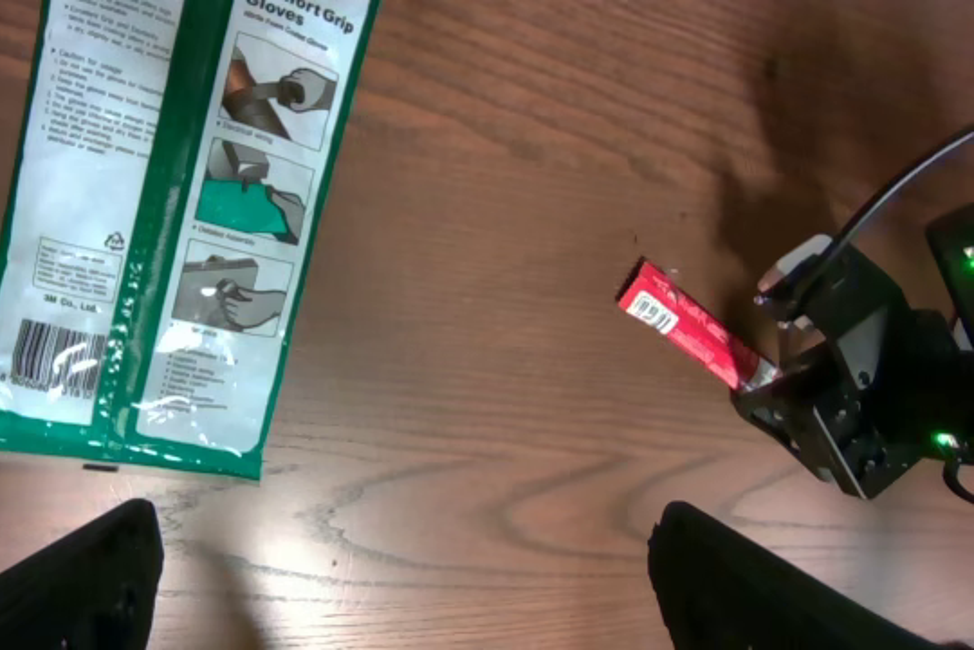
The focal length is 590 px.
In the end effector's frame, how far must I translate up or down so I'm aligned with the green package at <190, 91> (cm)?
5.2cm up
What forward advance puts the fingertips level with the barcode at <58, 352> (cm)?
16.1cm
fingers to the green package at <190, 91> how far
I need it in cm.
23.3cm
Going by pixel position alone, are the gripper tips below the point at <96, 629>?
no
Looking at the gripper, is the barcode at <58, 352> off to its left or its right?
left
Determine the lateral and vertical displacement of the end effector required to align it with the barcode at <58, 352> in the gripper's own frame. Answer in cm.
15.6cm left; 5.5cm down
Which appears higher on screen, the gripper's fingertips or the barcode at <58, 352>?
the barcode at <58, 352>
